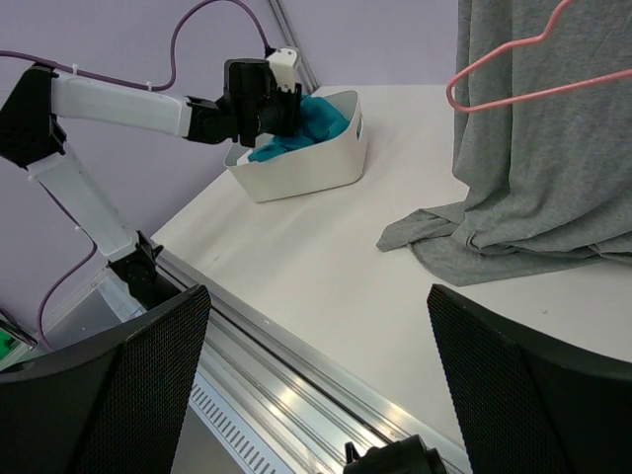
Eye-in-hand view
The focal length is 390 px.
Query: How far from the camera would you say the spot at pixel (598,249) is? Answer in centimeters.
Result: The depth is 44.5 cm.
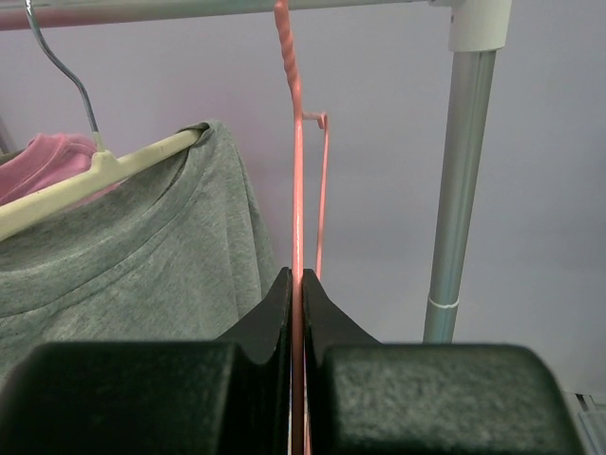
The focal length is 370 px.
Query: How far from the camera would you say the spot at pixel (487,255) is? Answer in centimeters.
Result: The depth is 44.6 cm.
